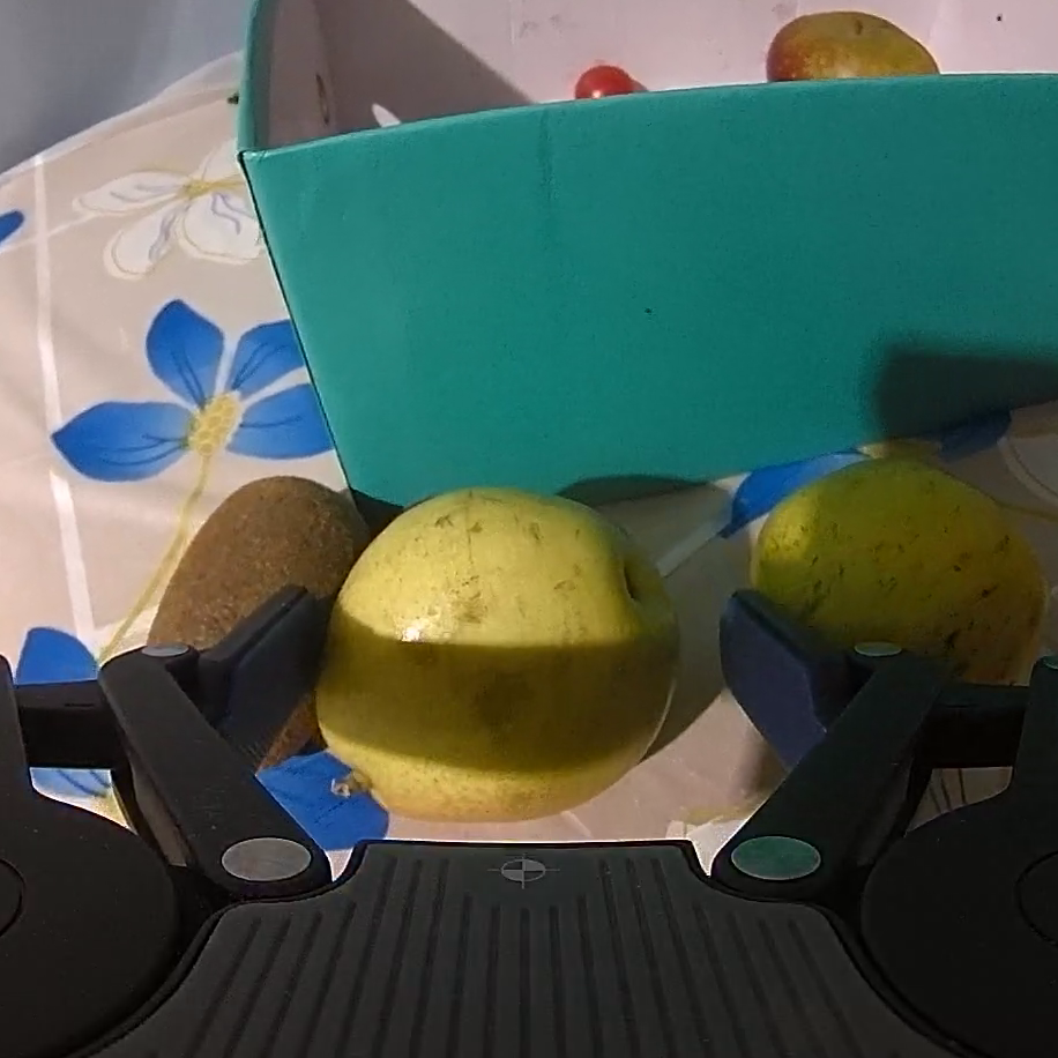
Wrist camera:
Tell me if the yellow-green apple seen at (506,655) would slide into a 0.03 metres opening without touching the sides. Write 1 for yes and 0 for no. 0
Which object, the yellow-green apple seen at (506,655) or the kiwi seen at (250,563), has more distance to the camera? kiwi
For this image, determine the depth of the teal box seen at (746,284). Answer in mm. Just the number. 170
